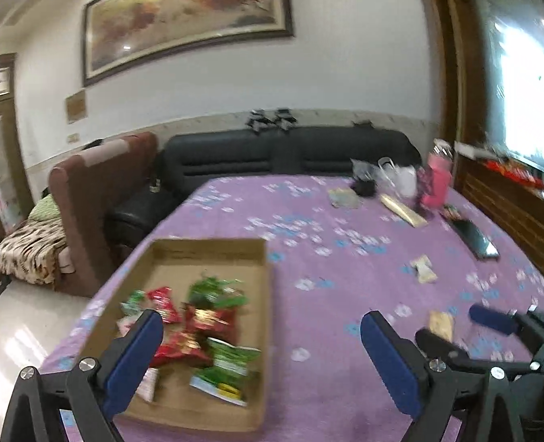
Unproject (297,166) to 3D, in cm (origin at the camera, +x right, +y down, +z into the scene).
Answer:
(16.5, -35.2, 155.4)

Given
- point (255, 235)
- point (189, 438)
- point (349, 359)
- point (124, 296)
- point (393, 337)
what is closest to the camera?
point (393, 337)

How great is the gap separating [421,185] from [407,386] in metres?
0.60

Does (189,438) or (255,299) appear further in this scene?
(255,299)

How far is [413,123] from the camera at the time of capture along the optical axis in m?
1.62

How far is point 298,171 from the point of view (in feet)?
5.10

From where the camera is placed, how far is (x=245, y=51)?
150.2 centimetres

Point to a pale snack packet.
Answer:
(423,268)

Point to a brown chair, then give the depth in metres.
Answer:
(105, 189), 1.211 metres

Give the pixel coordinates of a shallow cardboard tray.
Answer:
[262,326]

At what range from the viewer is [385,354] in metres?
0.08

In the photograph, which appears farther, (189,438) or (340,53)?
(340,53)

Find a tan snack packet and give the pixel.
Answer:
[441,324]

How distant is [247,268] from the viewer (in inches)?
15.12

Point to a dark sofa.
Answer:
(286,157)

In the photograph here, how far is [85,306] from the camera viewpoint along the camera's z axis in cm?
123.5

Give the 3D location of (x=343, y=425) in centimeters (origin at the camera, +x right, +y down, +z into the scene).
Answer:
(6.8, 18.2, 15.9)

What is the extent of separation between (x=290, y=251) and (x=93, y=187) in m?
1.25

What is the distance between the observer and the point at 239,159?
1.59 m

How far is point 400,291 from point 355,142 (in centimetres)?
141.8

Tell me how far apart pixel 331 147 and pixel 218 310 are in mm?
1459

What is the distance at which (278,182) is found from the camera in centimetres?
77.4
